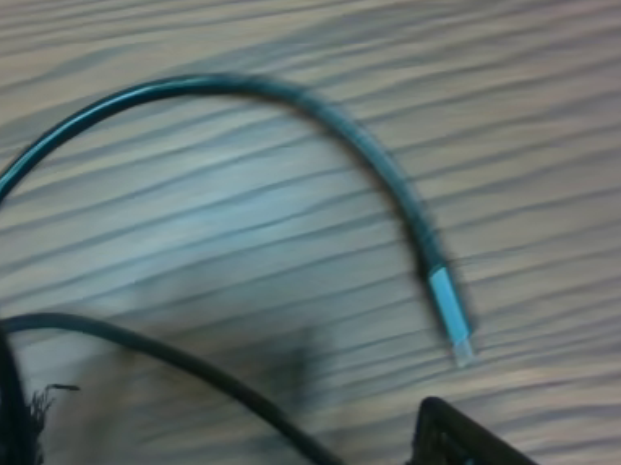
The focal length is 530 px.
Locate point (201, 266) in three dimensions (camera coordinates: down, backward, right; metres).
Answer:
(0.010, -0.153, -0.032)

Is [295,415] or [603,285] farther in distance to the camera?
[603,285]

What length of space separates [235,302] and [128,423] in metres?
0.045

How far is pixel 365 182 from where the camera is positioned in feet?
0.544

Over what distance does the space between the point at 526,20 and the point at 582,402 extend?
0.122 m

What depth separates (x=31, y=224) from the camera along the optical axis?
5.74 inches

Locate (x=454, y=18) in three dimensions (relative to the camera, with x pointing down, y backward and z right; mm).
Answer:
(-71, -181, 47)

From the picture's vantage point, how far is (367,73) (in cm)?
17.2

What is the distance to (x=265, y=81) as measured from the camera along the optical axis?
0.166 m

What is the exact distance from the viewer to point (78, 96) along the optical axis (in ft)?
0.507

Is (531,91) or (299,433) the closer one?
(299,433)

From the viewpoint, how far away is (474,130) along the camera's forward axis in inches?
6.89

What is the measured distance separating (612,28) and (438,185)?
0.273ft

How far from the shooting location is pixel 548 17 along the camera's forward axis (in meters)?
0.187

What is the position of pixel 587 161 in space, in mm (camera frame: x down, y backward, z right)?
(-23, -180, 87)

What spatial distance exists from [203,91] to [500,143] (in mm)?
95

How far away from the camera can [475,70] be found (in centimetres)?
17.9

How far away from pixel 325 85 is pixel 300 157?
0.026 m

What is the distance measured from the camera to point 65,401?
0.140 meters

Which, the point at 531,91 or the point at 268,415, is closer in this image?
the point at 268,415
